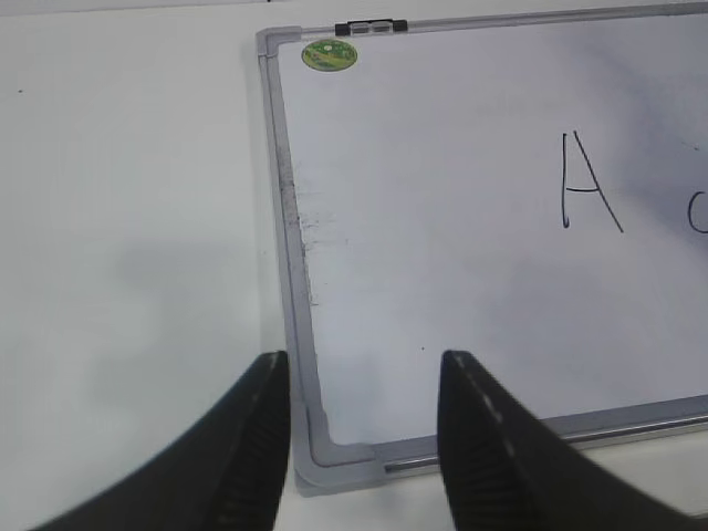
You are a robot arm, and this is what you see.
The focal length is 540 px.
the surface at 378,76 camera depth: 506 mm.
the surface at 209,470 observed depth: 74 mm.
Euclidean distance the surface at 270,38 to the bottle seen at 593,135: No bottle in this image.
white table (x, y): 133,220
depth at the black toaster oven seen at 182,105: Can't see any black toaster oven.
